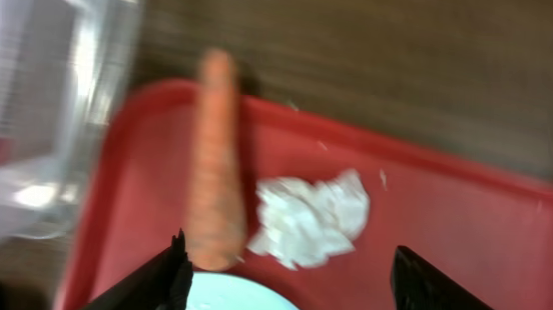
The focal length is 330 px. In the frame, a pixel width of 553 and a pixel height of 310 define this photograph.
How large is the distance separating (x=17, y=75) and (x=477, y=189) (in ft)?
0.931

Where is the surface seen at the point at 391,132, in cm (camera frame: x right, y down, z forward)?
(8.4, -1.6, 23.3)

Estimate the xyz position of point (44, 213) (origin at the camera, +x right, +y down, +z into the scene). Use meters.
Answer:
(-0.148, 0.037, 0.213)

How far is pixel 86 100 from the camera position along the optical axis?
0.201 metres

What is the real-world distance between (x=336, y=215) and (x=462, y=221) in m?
0.110

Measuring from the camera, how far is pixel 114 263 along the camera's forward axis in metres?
0.222

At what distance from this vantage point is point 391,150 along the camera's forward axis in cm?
22.5

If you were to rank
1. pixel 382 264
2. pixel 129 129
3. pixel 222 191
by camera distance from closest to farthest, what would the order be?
pixel 222 191, pixel 129 129, pixel 382 264

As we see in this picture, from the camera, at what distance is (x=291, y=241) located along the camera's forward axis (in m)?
0.204

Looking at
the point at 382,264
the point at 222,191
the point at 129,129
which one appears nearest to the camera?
the point at 222,191

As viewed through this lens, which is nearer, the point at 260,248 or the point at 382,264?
the point at 260,248

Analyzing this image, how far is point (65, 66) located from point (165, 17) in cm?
7.1

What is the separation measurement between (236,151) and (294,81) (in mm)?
64

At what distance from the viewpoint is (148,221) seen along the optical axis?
221mm

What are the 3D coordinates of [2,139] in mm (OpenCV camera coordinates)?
(-109, -6, 134)

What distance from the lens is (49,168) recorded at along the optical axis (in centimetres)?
19.2

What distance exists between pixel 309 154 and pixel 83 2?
163 mm

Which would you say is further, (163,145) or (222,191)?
(163,145)

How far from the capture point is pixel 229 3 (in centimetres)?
21.7

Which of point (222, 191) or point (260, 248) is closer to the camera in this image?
point (222, 191)

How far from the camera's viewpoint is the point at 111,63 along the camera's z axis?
0.676 ft

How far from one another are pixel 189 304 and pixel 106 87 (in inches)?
5.91

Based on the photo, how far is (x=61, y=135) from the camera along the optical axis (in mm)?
187
